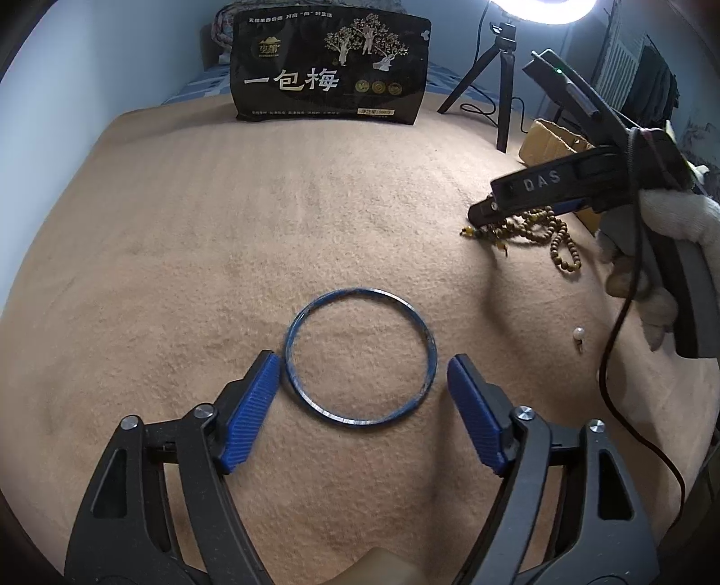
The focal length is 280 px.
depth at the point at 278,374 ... 4.5 inches
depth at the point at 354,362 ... 4.8 inches
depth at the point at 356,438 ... 4.0 inches
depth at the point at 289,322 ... 5.1 inches
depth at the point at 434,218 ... 7.6 inches
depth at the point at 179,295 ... 5.1 inches
